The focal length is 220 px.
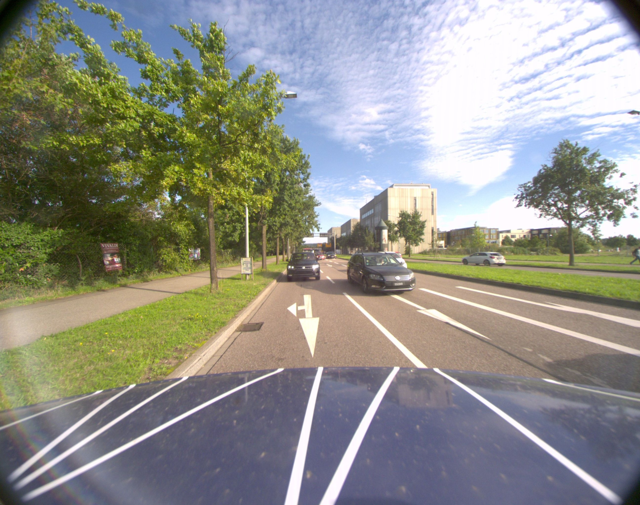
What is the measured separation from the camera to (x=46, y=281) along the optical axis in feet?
23.2

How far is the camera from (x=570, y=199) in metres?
17.8

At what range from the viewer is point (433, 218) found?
261 ft

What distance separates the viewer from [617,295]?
20.1ft

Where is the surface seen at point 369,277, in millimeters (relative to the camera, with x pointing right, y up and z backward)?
(1901, -873, -8810)

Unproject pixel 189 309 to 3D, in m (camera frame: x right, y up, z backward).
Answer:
(-3.67, -1.53, -6.25)

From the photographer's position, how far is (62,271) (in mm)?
7724

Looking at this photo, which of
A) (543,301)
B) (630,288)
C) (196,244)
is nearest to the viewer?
(543,301)

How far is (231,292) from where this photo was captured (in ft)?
29.4

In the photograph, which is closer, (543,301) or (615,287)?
(543,301)

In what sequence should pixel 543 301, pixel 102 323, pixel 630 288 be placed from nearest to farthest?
pixel 102 323
pixel 543 301
pixel 630 288

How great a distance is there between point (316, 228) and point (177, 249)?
25303 millimetres

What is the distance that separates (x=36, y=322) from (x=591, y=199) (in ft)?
97.5

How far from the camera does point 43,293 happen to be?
274 inches

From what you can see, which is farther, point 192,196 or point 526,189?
point 526,189

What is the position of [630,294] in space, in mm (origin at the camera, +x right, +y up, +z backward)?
(8846, -1116, -6429)

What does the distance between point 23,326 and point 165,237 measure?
29.1 ft

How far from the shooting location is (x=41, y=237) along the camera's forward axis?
707 cm

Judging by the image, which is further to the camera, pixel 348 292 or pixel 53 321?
pixel 348 292

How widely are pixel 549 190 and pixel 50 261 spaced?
33.4 m

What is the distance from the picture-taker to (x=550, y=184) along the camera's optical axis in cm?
1862

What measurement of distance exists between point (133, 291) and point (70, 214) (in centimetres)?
440

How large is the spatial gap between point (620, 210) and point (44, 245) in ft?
104
